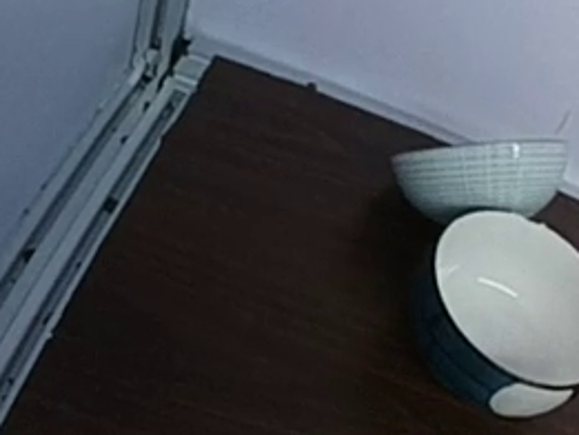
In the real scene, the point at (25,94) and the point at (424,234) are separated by 25.9 cm, point to point.
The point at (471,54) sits 53.2 cm from the camera.
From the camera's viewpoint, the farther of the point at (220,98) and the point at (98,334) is the point at (220,98).
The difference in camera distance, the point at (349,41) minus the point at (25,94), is 17.9 cm.
